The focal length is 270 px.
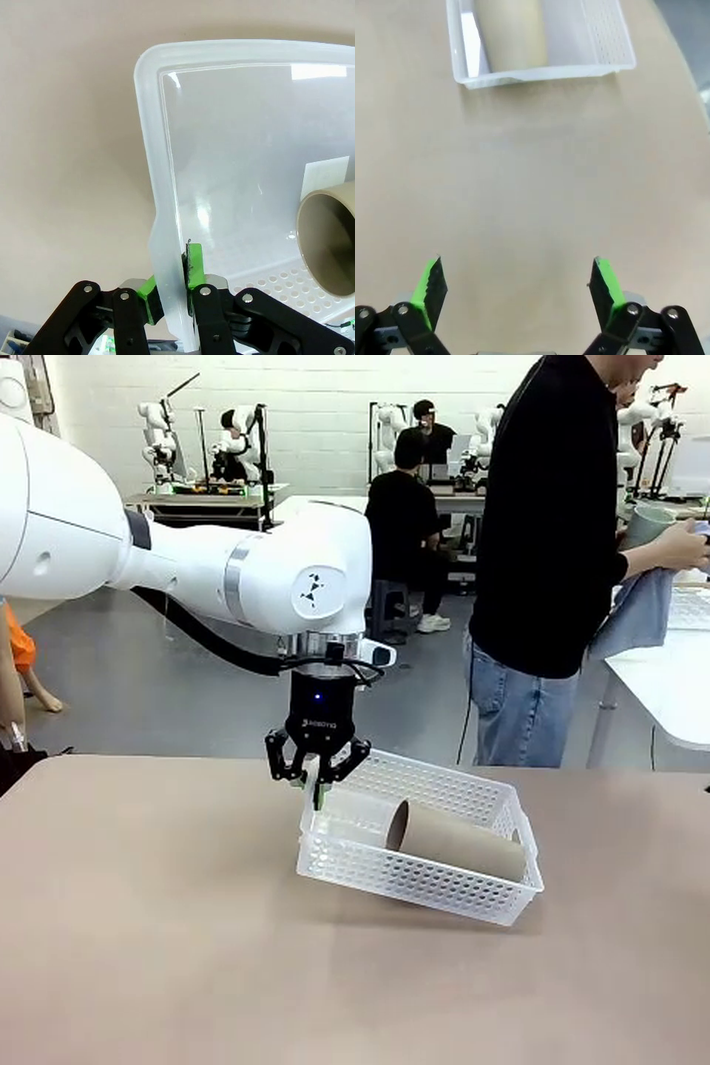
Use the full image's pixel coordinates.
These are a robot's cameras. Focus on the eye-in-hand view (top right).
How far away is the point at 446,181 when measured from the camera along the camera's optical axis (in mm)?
303

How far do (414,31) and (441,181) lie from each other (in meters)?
0.23

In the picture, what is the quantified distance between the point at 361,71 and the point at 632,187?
1.348 ft

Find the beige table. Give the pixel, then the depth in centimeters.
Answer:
[501,184], 31.2 centimeters

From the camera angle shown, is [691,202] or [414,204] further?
[691,202]

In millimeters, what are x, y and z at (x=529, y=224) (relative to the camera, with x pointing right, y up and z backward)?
(-4, -54, -309)

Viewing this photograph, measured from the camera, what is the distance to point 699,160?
36.1 centimetres

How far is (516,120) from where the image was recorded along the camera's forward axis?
328mm

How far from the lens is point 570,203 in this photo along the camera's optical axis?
32.0cm

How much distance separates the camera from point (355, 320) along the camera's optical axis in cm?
7.3

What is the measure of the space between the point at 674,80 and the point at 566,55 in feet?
0.61

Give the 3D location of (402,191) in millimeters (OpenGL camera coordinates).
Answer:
(-154, -15, -293)

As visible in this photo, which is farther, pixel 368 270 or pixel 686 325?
pixel 368 270

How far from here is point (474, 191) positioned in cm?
30.6

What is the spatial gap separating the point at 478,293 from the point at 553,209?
13.2 cm

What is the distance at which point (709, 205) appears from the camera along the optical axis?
0.35 meters

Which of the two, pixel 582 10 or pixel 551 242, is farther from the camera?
pixel 582 10

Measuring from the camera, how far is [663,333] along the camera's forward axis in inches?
3.13
